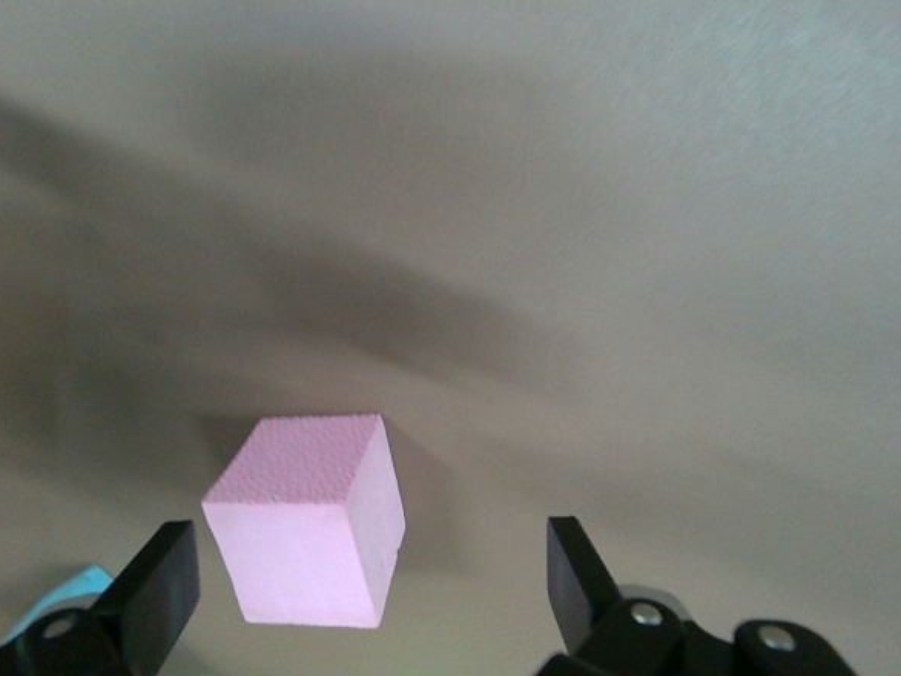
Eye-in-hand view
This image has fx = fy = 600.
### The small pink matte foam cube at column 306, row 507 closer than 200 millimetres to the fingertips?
Yep.

